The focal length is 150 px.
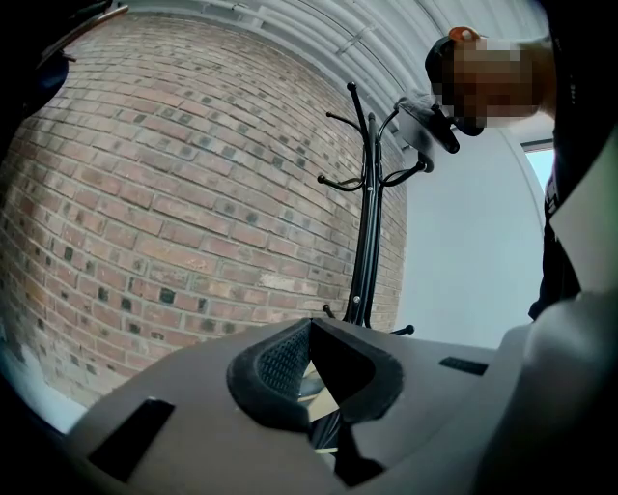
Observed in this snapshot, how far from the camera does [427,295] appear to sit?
0.878 m

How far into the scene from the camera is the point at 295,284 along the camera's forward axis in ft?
1.695

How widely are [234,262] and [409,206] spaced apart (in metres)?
1.422

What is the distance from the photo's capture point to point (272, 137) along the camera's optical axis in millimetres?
481

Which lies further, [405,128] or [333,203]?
[333,203]

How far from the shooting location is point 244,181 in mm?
427

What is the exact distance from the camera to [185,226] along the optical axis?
33.1cm

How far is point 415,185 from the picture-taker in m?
1.146

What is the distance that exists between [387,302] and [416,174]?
1.233 metres

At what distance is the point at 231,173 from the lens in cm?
40.1

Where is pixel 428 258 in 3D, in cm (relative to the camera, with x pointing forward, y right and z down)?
(94.5, 91.7, 8.9)

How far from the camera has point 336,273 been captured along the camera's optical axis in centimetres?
63.0

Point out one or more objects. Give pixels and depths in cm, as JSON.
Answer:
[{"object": "rack", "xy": [362, 221], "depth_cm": 31.1}]

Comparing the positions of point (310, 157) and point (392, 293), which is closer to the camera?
point (310, 157)

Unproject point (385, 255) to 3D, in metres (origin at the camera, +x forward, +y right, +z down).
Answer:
(0.883, 0.494, 0.056)

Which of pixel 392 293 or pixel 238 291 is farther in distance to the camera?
pixel 392 293

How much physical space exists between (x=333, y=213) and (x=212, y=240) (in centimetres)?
48.2

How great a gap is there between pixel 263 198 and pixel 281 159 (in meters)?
0.184
